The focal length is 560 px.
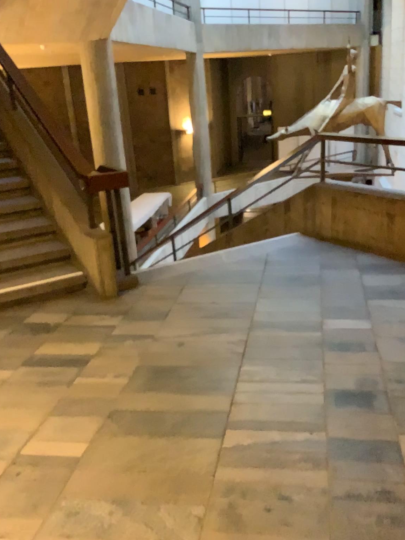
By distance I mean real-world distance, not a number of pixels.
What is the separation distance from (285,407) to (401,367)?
71 cm

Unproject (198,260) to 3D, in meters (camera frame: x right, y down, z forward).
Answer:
(-0.03, -0.09, 5.00)

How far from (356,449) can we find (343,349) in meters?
0.94

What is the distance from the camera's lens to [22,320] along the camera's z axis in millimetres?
4012

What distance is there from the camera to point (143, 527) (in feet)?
6.71

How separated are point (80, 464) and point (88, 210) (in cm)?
251

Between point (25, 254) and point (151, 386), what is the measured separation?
84.3 inches

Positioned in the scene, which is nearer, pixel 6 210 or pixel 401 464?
pixel 401 464

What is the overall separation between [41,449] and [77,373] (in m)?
0.71

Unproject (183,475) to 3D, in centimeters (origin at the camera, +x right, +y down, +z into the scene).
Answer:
(-8, 84, 230)

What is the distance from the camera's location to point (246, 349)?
335cm

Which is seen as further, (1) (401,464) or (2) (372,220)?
(2) (372,220)

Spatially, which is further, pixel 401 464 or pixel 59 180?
pixel 59 180

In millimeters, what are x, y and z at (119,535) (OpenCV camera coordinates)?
(-296, 955, 2017)

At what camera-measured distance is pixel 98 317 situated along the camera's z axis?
13.1 feet

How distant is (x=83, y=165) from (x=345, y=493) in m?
3.22

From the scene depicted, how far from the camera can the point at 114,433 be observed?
2627 millimetres

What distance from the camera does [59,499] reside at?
223 cm

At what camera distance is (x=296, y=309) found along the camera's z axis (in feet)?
12.6

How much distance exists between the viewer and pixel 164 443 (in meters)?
2.52

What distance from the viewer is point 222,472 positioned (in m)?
2.29
